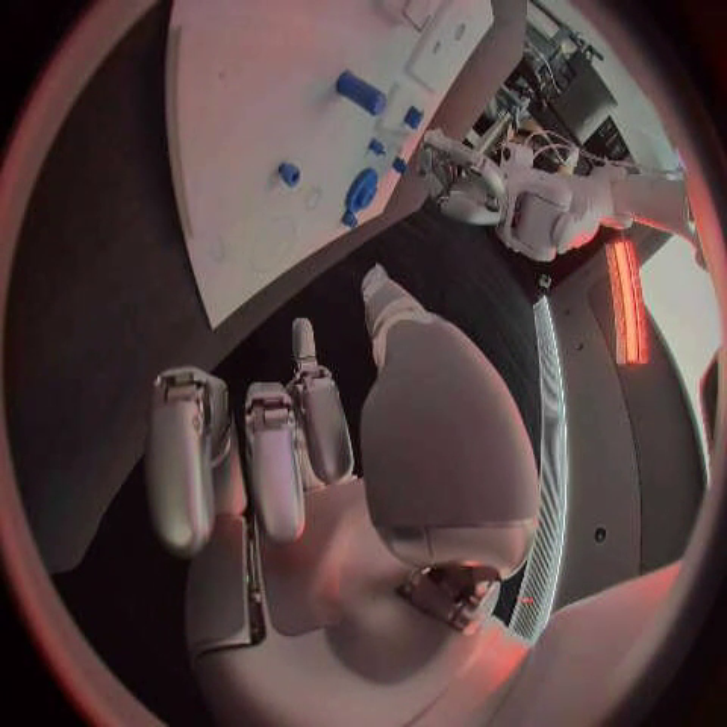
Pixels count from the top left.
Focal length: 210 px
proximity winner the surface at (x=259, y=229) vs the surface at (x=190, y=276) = surface at (x=190, y=276)
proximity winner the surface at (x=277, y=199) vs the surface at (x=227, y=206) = surface at (x=227, y=206)
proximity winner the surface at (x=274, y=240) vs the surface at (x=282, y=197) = surface at (x=282, y=197)
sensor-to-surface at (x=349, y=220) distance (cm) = 28.5
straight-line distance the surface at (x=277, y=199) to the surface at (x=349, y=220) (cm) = 15.6
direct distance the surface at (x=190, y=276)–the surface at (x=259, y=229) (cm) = 7.2
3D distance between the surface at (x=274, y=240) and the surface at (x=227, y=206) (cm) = 8.8
